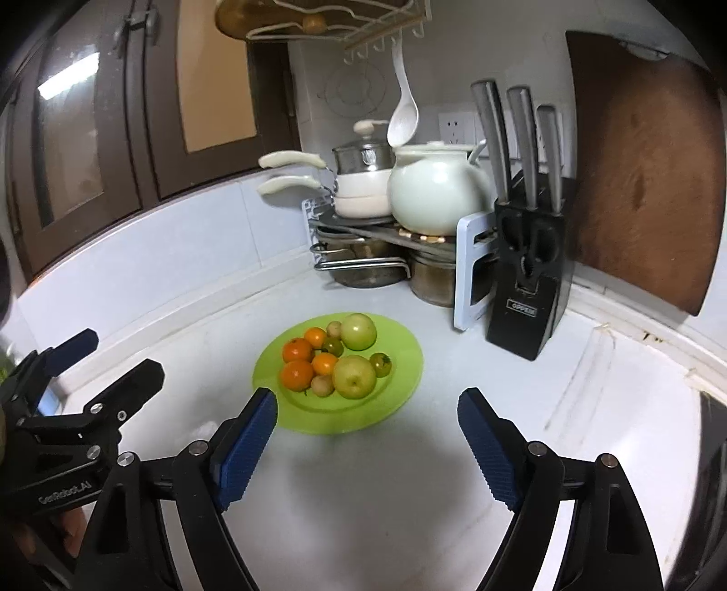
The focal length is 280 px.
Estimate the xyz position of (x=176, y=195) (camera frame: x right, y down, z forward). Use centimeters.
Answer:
(-40.8, -25.0, 46.1)

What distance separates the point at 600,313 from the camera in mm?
361

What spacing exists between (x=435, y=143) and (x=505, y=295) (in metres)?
0.229

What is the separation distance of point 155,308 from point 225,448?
56.1 cm

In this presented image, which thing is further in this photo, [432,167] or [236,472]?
[432,167]

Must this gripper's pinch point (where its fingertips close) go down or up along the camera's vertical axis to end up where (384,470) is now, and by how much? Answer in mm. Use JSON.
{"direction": "down", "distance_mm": 116}

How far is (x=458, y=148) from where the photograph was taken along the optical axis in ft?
0.987

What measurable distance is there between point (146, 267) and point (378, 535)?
0.580 m

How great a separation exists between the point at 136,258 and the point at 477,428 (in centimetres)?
60.1

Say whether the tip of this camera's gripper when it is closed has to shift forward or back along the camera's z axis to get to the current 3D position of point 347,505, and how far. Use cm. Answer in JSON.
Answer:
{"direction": "forward", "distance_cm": 8.2}

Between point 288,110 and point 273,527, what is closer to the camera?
point 273,527

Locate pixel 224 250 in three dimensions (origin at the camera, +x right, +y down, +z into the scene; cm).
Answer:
(-30.1, -13.0, 52.6)

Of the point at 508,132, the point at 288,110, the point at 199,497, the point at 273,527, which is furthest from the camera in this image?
the point at 288,110

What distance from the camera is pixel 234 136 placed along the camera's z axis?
0.496m

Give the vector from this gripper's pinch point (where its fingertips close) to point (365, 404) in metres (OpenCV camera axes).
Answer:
(-0.003, 0.066, 0.170)

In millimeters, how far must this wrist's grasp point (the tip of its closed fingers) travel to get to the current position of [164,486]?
98

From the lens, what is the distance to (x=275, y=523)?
0.639ft

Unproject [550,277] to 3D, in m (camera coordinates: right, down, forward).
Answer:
(0.215, -0.041, 0.276)

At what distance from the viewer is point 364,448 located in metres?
0.263

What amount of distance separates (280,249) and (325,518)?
55.1cm

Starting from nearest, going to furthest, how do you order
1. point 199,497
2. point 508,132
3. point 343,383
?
point 199,497 < point 343,383 < point 508,132

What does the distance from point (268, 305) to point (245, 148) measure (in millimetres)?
369

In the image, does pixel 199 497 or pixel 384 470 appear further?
pixel 384 470

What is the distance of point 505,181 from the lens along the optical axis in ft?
0.800

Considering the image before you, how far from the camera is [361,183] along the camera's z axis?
46.1cm

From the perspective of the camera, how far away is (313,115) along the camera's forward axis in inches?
20.34

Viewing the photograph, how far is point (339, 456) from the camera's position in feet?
0.846
